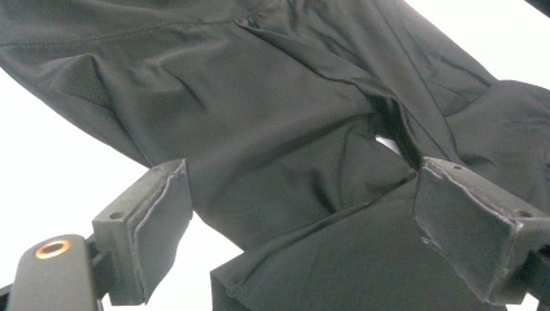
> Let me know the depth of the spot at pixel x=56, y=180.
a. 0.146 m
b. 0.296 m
a
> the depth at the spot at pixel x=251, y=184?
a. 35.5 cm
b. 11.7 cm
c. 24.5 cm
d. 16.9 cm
d
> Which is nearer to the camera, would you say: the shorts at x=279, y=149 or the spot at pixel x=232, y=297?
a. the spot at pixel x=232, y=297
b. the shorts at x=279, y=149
a
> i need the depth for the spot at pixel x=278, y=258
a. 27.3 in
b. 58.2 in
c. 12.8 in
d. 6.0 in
d
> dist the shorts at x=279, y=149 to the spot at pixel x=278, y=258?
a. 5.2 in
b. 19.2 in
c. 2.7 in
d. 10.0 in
c
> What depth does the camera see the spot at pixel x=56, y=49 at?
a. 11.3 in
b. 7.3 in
b
